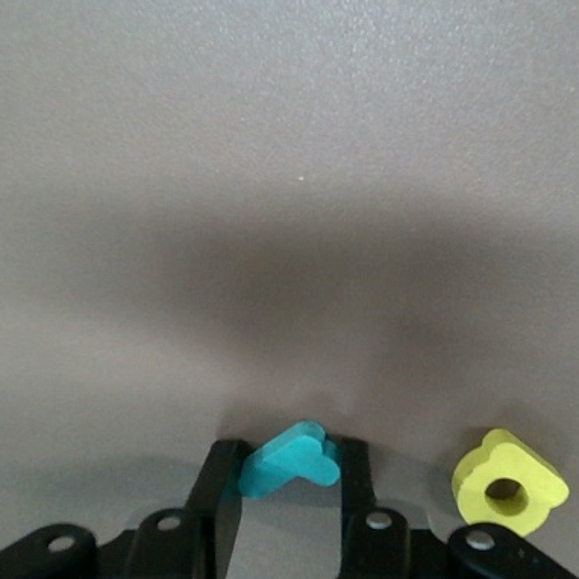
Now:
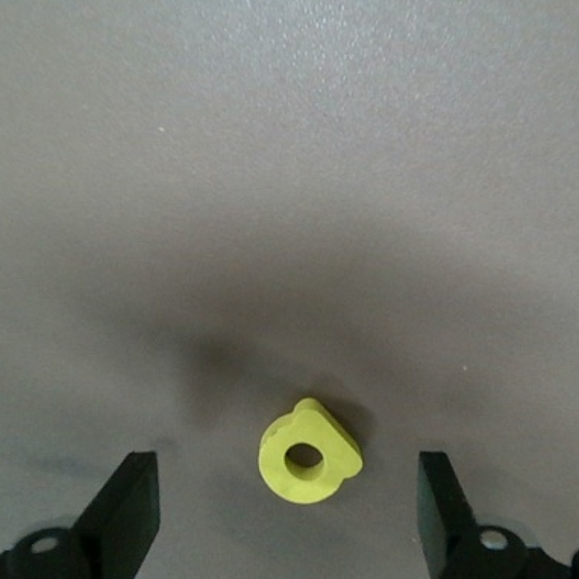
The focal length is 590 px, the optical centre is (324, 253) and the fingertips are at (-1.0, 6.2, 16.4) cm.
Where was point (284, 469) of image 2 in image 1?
[486, 507]
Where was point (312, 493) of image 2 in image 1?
[521, 529]
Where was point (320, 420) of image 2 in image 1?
[517, 451]
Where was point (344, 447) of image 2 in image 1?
[547, 476]
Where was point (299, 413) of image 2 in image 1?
[493, 447]
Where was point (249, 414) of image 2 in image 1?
[434, 455]
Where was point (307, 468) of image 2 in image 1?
[510, 503]
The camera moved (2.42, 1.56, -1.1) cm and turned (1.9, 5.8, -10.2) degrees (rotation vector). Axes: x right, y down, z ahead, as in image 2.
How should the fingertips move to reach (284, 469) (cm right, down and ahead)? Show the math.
In image 1: (486, 507)
Lens distortion: small
Corrected for the turn = (486, 507) rotated by (-1.9, -5.8, 10.2) degrees = (377, 545)
Disparity in x = 377 - 284 = 93 px
Pixels from centre = 377 - 324 = 53 px
Depth = (focal length * move right - pixels from centre * move ahead) / disparity = (590 * 2.42 - 53 * (-1.1)) / 93 = (1427.8 - (-58.3)) / 93 = 1486.1 / 93 = 16.0 cm
Right of the camera = (x - centre x) * depth / focal length = (284 - 324) * 16.0 / 590 = -1.1 cm
Down from the camera = (y - centre y) * depth / focal length = (469 - 253) * 16.0 / 590 = 5.9 cm
From the fingertips = (right, down, depth) - fingertips = (-1.1, 5.9, 16.0) - (-1.0, 6.2, 16.4) = (-0.1, -0.3, -0.4) cm
Between the fingers? yes
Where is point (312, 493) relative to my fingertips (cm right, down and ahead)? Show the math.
In image 1: (521, 529)
Lens distortion: small
Corrected for the turn = (521, 529) rotated by (-1.9, -5.8, 10.2) degrees = (407, 571)
Disparity in x = 407 - 312 = 95 px
Pixels from centre = 407 - 324 = 83 px
Depth = (focal length * move right - pixels from centre * move ahead) / disparity = (590 * 2.42 - 83 * (-1.1)) / 95 = (1427.8 - (-91.3)) / 95 = 1519.1 / 95 = 16.0 cm
Right of the camera = (x - centre x) * depth / focal length = (312 - 324) * 16.0 / 590 = -0.3 cm
Down from the camera = (y - centre y) * depth / focal length = (493 - 253) * 16.0 / 590 = 6.5 cm
From the fingertips = (right, down, depth) - fingertips = (-0.3, 6.5, 16.0) - (-1.0, 6.2, 16.4) = (0.7, 0.3, -0.4) cm
Between the fingers? yes
